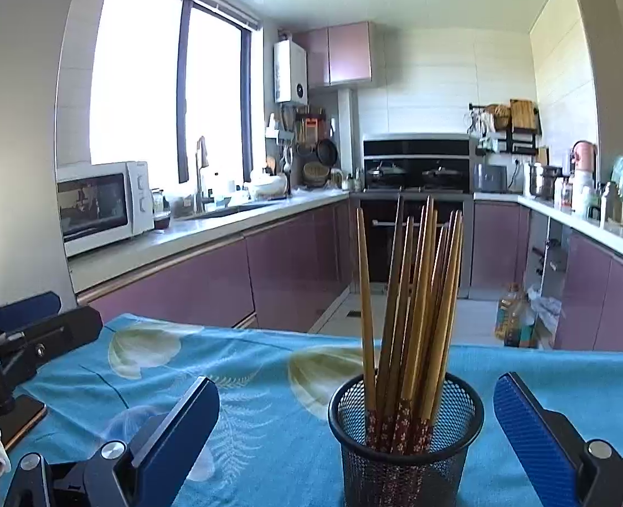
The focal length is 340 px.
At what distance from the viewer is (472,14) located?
194.1 cm

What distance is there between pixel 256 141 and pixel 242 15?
0.99m

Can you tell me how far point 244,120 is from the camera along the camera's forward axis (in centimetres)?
235.8

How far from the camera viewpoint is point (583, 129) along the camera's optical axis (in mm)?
1338

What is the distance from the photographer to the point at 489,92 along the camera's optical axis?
7.613 ft

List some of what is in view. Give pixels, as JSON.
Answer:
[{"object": "dark phone", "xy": [22, 420]}, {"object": "black mesh cup", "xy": [404, 478]}]

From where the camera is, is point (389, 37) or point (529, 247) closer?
point (529, 247)

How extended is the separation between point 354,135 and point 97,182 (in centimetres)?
235.9

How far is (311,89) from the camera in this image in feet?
8.76

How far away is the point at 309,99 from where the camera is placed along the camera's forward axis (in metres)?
2.87

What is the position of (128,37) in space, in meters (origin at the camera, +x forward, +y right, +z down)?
(1.273, -0.954, -1.091)

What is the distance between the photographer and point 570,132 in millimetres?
1551

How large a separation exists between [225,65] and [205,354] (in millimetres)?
2290

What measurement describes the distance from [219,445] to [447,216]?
223.9cm

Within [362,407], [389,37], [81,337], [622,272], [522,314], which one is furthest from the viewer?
[389,37]

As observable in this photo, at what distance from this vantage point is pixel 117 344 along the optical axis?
456 millimetres

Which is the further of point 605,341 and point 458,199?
point 458,199

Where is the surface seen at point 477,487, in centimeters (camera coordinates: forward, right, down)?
(18.3, 11.8, 17.1)
